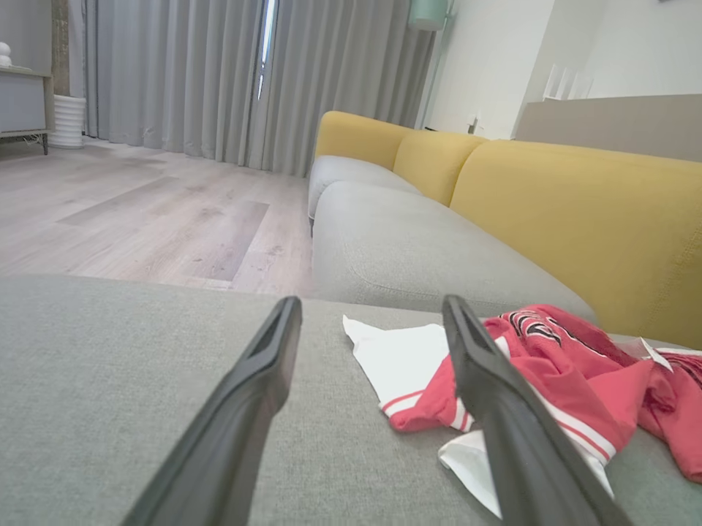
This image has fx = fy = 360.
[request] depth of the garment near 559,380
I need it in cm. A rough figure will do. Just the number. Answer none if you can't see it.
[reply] 23
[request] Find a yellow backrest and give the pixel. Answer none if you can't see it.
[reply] 618,220
